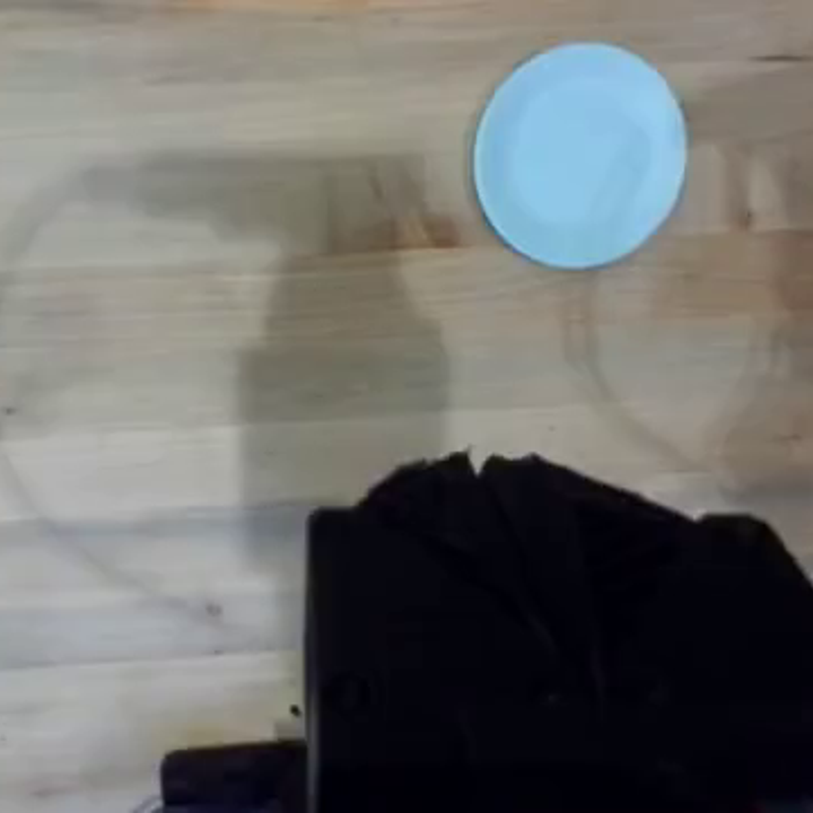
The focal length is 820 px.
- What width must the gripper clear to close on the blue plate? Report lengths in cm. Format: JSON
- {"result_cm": 11.4}
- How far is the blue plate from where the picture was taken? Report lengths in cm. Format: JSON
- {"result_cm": 44.0}
